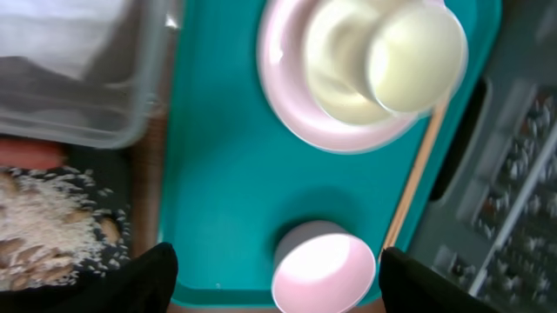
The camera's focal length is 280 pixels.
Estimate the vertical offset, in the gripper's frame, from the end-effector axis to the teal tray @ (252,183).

Down by 0.086 meters.

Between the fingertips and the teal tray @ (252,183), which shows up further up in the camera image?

The teal tray @ (252,183).

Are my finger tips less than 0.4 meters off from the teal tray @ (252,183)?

Yes.

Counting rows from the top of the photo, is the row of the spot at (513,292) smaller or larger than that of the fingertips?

Larger.

